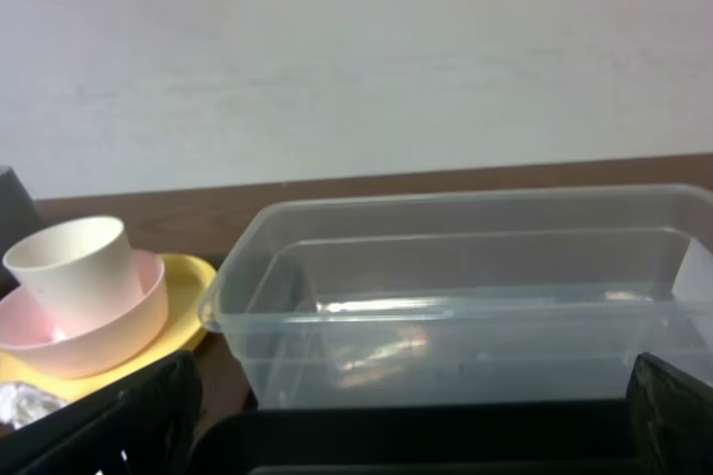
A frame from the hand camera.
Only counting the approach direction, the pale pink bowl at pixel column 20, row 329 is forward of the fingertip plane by 178mm.
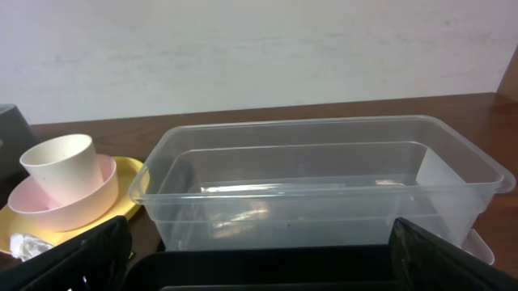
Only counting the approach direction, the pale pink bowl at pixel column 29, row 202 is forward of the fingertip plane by 183mm.
